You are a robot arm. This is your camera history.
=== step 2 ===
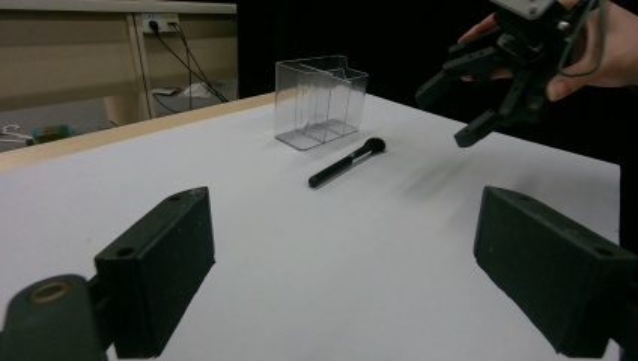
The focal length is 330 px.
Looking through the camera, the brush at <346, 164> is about sixteen inches away.
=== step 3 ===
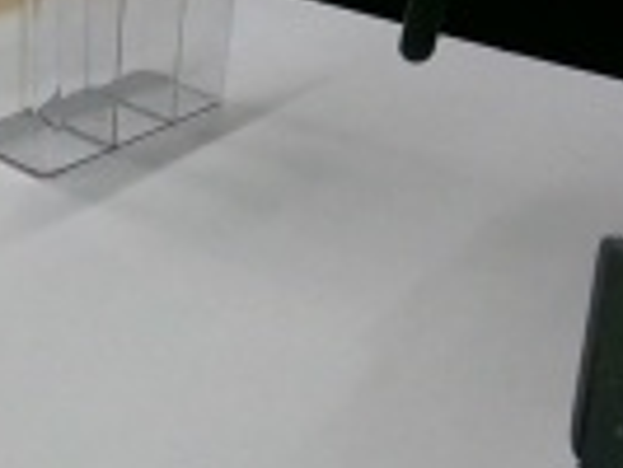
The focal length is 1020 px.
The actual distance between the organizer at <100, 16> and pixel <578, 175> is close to nine inches.
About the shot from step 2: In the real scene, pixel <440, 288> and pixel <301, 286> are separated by four inches, point to point.
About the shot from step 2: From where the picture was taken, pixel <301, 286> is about ten inches away.
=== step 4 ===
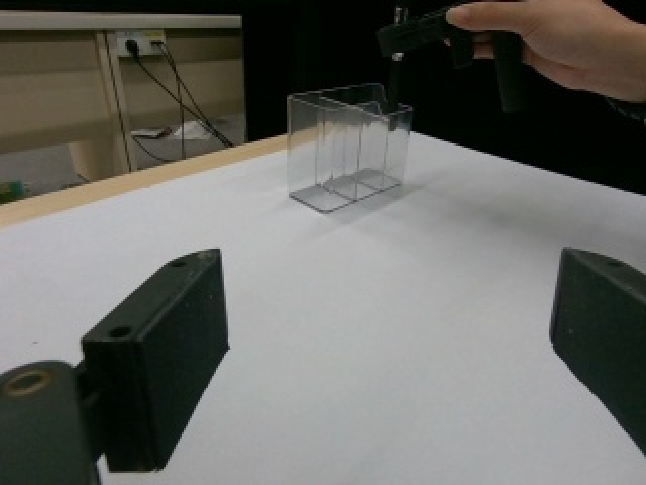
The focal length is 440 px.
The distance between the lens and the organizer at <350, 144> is sixteen inches.
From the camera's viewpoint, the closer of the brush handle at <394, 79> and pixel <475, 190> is the brush handle at <394, 79>.
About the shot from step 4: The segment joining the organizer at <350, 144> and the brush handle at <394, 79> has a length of three inches.
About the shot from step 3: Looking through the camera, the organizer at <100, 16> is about sixteen inches away.
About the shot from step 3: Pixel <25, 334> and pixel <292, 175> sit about seven inches from each other.
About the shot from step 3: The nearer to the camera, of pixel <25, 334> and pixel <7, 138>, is pixel <25, 334>.
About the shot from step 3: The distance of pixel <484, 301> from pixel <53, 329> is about six inches.
